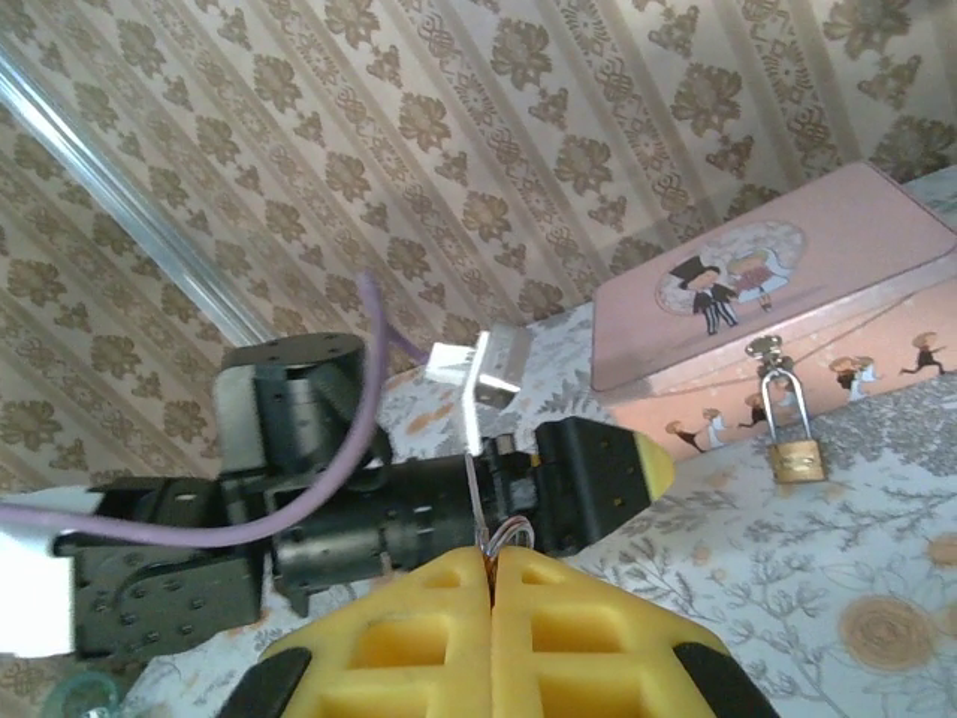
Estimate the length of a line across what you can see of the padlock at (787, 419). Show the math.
Real size ≈ 7.4 cm
Endpoints: (776, 368), (801, 482)
Size in the image = √((801 − 776)² + (482 − 368)²) = 117 px
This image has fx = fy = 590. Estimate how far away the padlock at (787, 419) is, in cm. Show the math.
Distance from the camera = focal length × real size / size in the image = 590 × 7.4 / 117 = 37.3 cm
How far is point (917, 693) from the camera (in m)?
0.26
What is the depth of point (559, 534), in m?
0.28
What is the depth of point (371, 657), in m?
0.07
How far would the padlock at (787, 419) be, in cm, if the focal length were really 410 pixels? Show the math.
Distance from the camera = focal length × real size / size in the image = 410 × 7.4 / 117 = 25.9 cm
